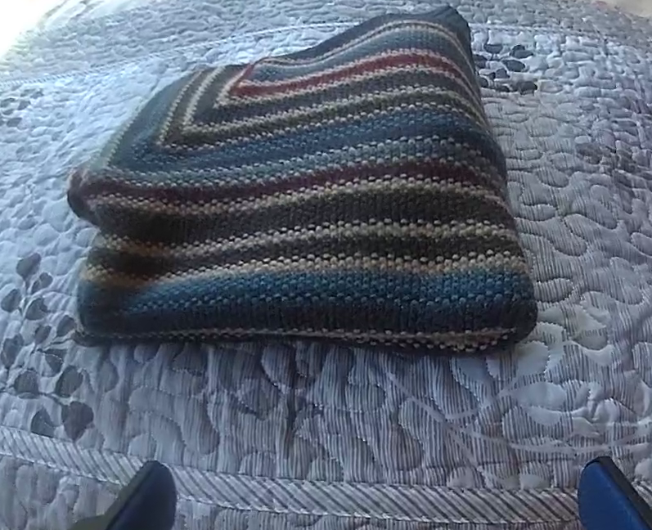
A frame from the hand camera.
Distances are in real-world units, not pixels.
Query: I'd like to know the distance between point (x=306, y=388) and point (x=20, y=357).
Result: Around 20.4 centimeters.
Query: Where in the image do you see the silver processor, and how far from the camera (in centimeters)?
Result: Not in the image.
Query: Please tell me the depth of the folded striped knit sweater at (x=295, y=204) as seen from the camera.
Result: Around 26.7 centimeters.
Query: how far away is point (x=363, y=328) from the camera in this shot
Result: Around 23.2 centimeters.
